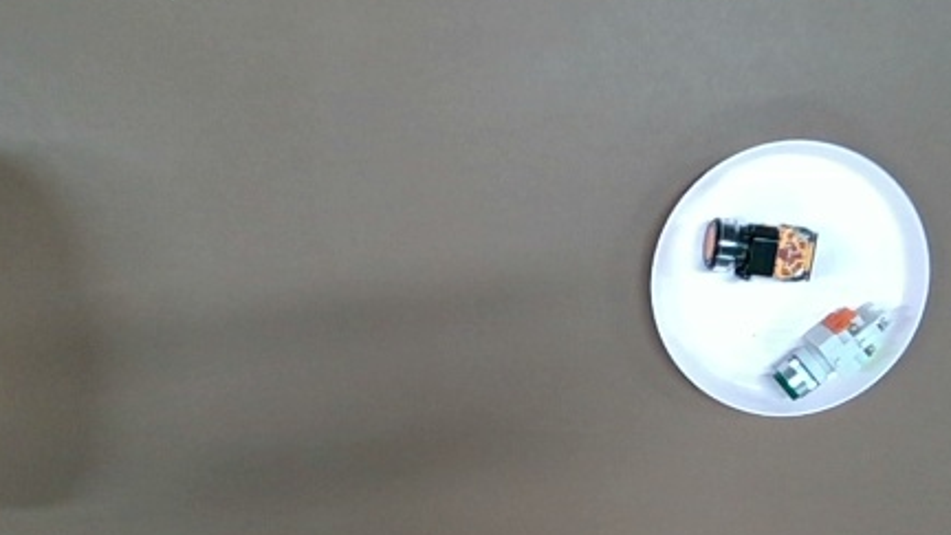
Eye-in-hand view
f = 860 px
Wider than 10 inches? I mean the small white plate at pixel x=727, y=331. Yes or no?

no

